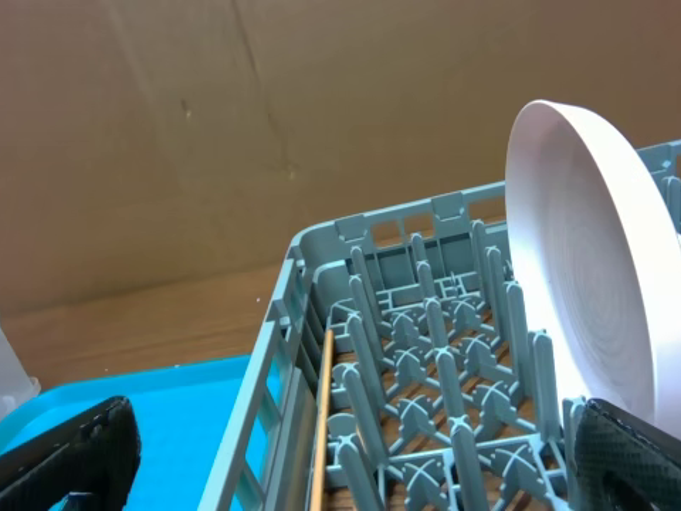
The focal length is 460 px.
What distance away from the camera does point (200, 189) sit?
623 millimetres

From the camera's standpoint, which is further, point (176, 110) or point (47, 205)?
point (47, 205)

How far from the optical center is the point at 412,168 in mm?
583

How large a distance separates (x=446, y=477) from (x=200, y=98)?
1.644ft

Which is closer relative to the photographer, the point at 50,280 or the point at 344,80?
the point at 344,80

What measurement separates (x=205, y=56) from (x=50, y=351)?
1.381 ft

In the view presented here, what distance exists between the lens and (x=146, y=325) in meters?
0.590

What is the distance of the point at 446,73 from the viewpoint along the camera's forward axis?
52.8cm

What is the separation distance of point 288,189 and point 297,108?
4.13 inches

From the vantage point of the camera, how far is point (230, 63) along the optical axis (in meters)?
0.548

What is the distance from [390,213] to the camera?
17.23 inches

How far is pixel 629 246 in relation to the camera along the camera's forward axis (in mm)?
147

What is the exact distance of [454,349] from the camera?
36.1cm

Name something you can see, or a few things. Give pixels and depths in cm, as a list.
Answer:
- brown backdrop [118, 142]: 60.7 cm

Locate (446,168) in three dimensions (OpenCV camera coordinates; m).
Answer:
(0.134, -0.110, 0.578)

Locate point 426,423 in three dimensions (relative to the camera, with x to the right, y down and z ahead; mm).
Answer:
(57, 111, 302)

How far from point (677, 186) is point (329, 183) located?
37.6 cm

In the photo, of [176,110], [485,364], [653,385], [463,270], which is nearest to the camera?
[653,385]
